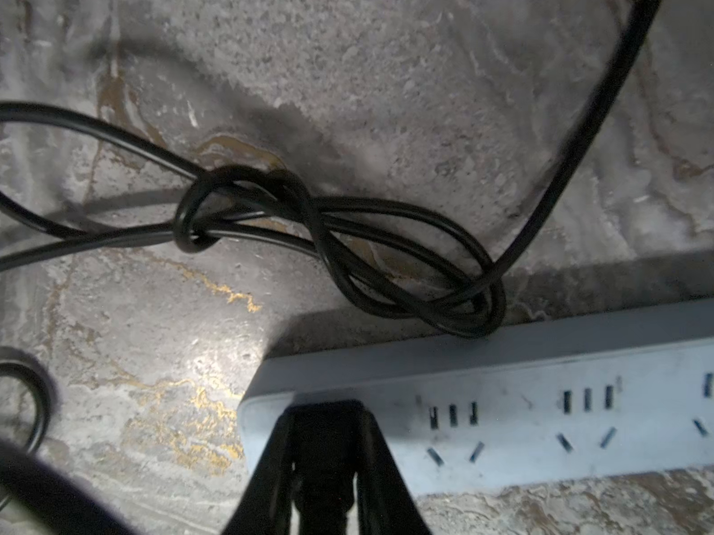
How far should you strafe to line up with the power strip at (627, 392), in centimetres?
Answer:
Roughly 8.6 cm to the right.
